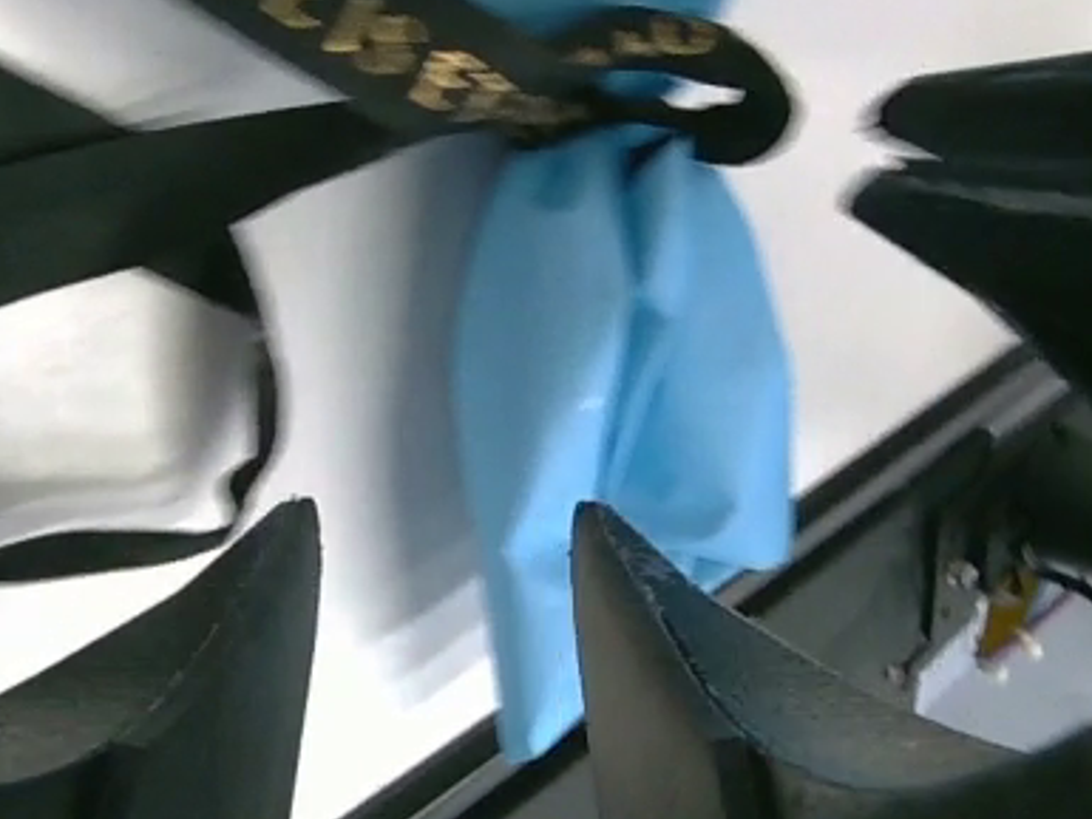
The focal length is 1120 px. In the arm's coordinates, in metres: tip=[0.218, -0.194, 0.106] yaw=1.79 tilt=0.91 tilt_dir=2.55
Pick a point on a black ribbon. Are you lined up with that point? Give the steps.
Black ribbon: at (46, 196)
Going straight down, the gripper lands at: (119, 377)
Offset right in the picture ≈ -0.011 m
Offset up in the picture ≈ 0.036 m
Picture right, in the arm's axes = (cos(yaw), sin(yaw)) = (cos(1.79), sin(1.79)) = (-0.217, 0.976)
Picture up, in the arm's axes = (-sin(yaw), cos(yaw)) = (-0.976, -0.217)
Move = offset right · picture right + offset up · picture up = -0.011 · (-0.217, 0.976) + 0.036 · (-0.976, -0.217) = (-0.033, -0.019) m
Goal = tip + move = (0.218, -0.194) + (-0.033, -0.019) = (0.185, -0.213) m
Distance to move = √((-0.033)² + (-0.019)²) = 0.038 m
Lined up (within 0.02 m)? 0.038 ≥ 0.02, so no
